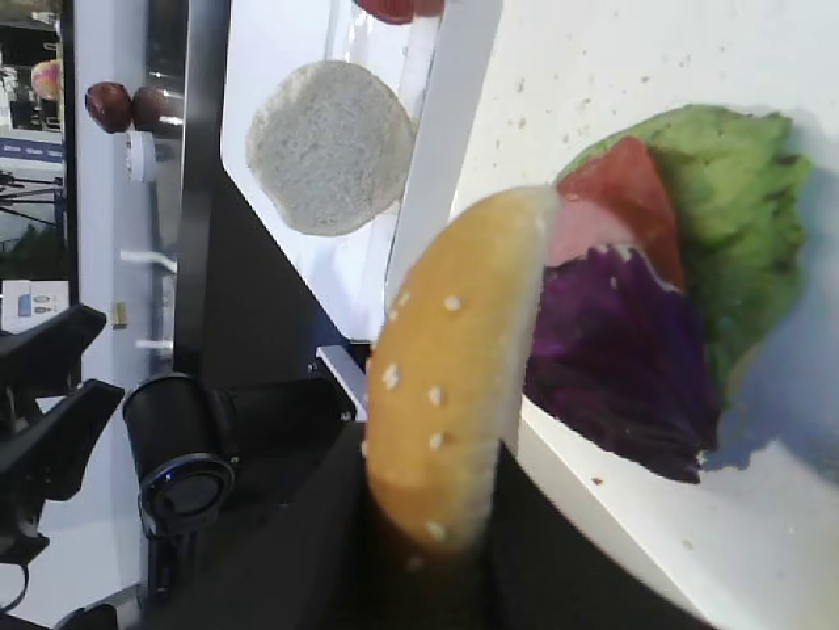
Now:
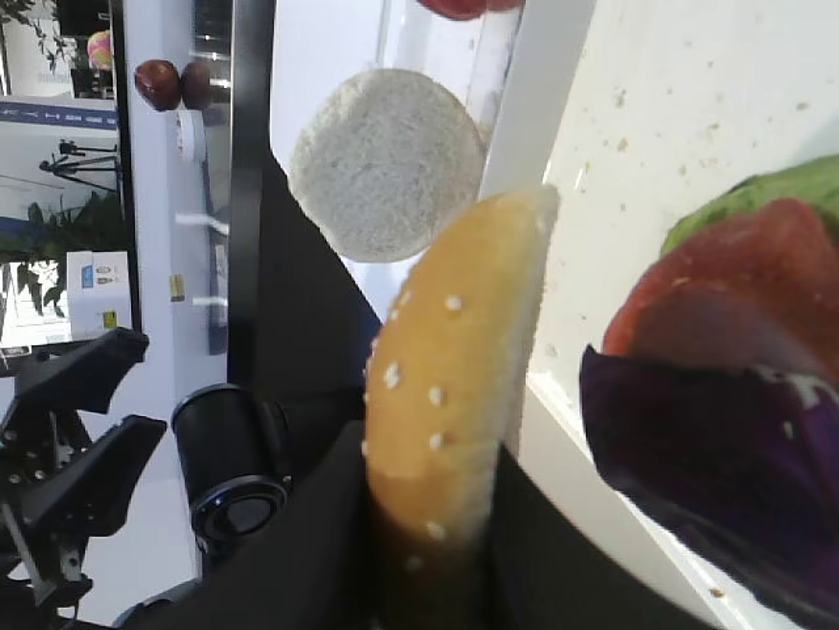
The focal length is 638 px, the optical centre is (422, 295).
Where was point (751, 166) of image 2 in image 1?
[612, 128]
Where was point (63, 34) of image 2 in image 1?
[5, 64]
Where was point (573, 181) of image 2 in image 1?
[488, 157]
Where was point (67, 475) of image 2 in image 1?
[26, 437]
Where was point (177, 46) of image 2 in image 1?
[129, 78]
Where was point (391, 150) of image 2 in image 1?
[334, 133]
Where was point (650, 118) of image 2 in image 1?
[543, 99]
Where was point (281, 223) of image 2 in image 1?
[230, 235]
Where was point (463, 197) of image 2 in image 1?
[398, 179]
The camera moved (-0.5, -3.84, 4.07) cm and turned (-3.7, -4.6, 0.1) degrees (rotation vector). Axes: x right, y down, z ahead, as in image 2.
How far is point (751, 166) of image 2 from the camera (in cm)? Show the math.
Match in image 1: (612, 128)
Lens distortion: small
Without the rotation = (612, 128) rotated by (3.7, 4.6, -0.1) degrees = (673, 77)
Shift in y = 77 − 166 = -89 px
Pixels from centre = 77 − 295 = -218 px
Depth = (focal length × move down − pixels from centre × move ahead) ÷ shift = (638 × (-3.84) − (-218) × 4.07) ÷ (-89) = (-2449.92 − (-887.26)) ÷ (-89) = -1562.66 ÷ (-89) = 17.6 cm
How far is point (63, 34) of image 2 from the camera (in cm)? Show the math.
Match in image 1: (5, 64)
Lens distortion: small
Without the rotation = (5, 64) rotated by (3.7, 4.6, -0.1) degrees = (65, 29)
Shift in y = 29 − 34 = -5 px, too small to triangulate
Depth ≈ 428.8 cm
